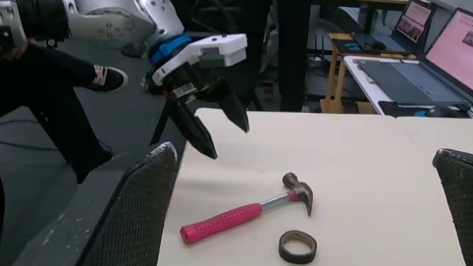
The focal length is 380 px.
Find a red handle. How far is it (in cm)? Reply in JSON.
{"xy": [193, 232], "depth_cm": 43.0}
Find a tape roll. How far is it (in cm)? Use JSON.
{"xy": [293, 236], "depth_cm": 44.0}
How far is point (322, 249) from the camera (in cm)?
43.2
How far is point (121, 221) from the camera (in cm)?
6.9
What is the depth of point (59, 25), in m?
0.36
